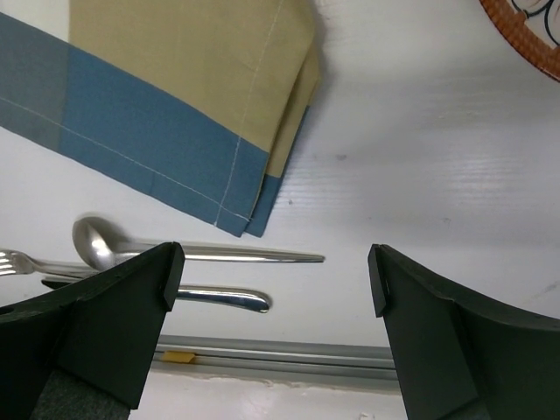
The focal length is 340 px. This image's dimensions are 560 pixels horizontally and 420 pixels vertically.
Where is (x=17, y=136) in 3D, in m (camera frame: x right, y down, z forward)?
(-0.199, -0.052, 0.250)

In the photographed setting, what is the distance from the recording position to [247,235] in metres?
0.253

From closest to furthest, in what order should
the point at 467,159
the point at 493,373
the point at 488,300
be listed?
the point at 493,373, the point at 488,300, the point at 467,159

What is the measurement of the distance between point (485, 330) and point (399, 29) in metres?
0.156

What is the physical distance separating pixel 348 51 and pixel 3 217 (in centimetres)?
31.5

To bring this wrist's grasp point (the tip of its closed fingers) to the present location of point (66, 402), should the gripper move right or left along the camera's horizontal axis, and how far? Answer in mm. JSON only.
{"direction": "left", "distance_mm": 45}

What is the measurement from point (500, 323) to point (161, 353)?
358 mm

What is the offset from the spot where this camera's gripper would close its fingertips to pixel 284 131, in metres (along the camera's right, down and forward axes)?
(0.004, -0.065, 0.057)

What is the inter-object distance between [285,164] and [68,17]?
0.154 metres

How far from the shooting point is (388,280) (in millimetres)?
131

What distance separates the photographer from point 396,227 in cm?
22.5

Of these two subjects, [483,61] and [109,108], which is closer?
[483,61]

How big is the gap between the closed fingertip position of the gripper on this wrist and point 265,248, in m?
0.106

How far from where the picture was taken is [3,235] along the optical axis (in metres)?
0.306

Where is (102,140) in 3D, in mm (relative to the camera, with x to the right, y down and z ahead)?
(-128, -46, 236)

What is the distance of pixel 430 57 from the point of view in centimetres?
17.5

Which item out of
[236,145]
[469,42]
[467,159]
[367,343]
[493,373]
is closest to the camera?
[493,373]

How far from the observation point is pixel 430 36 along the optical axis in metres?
0.171

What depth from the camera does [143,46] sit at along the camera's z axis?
0.200 m

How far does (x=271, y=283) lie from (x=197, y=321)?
92 millimetres

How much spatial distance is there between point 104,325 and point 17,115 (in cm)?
22.5

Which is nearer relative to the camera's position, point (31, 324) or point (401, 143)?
point (31, 324)

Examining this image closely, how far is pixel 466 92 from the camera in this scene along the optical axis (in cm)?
17.9

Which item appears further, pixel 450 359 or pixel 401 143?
pixel 401 143

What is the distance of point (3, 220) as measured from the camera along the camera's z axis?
0.297 meters

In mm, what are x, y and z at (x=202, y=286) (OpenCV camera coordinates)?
(-71, 66, 288)

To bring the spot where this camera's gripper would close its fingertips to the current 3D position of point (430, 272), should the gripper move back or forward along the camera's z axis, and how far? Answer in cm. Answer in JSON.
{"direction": "back", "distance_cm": 4.1}
